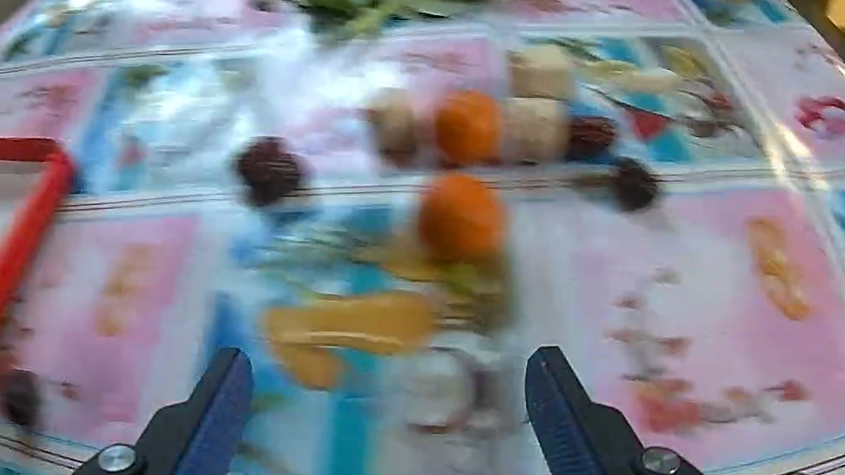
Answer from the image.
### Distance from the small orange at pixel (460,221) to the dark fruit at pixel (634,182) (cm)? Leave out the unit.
8.0

